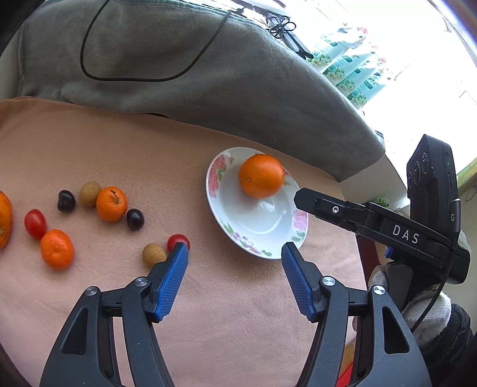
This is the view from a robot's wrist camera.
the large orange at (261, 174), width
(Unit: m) 0.064
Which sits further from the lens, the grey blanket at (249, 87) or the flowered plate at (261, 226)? flowered plate
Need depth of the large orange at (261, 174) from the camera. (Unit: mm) 239
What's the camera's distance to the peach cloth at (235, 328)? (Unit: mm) 180
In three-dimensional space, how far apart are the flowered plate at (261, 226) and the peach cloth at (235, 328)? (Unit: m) 0.149
